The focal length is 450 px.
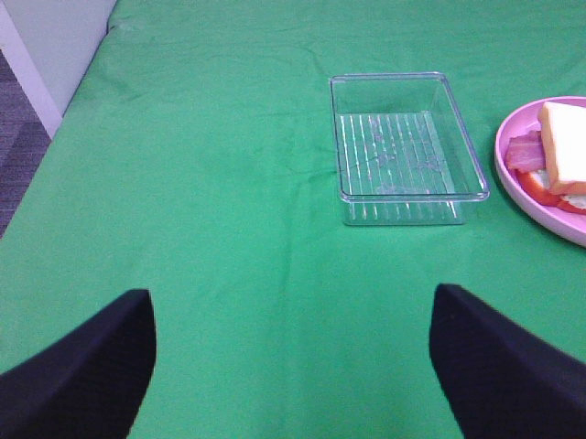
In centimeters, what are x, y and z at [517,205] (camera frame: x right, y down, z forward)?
(22.1, 0.6, 44.5)

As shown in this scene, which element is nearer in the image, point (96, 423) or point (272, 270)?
point (96, 423)

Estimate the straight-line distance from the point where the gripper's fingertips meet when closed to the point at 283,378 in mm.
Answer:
252

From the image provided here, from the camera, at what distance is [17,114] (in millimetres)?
1613

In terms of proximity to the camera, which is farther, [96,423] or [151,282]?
[151,282]

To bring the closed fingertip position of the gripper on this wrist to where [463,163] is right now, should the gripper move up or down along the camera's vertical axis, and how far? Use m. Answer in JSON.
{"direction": "up", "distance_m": 0.068}

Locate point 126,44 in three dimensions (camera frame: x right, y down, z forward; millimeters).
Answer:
(-240, -227, 665)

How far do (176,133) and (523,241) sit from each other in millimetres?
387

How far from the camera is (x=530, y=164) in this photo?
45.7cm

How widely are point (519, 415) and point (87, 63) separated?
67.0cm

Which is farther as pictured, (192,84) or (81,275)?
(192,84)

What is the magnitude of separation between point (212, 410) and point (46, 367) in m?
0.284

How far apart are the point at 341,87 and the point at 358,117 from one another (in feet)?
0.144

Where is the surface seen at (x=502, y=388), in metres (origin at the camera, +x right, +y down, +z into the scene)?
(0.040, 0.036, 0.087)

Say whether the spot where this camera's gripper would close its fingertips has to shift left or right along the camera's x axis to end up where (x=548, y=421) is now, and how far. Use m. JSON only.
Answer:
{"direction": "right", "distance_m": 0.040}

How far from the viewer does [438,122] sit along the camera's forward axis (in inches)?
20.81

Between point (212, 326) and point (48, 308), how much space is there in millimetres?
143

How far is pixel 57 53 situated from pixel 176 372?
1.353ft

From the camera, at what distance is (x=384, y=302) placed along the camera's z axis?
0.389 m

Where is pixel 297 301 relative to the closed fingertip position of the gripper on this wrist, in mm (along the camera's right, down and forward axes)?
(5, 56, 269)

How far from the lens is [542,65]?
61.4cm

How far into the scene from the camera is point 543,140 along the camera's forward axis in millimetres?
462

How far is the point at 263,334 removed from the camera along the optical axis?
0.372 meters

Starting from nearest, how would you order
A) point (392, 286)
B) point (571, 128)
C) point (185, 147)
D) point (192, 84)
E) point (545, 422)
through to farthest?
point (545, 422)
point (392, 286)
point (571, 128)
point (185, 147)
point (192, 84)

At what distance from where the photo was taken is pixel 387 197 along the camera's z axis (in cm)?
40.3

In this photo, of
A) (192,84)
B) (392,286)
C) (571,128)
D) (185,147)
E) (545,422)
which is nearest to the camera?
(545,422)

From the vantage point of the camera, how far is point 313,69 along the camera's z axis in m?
0.620
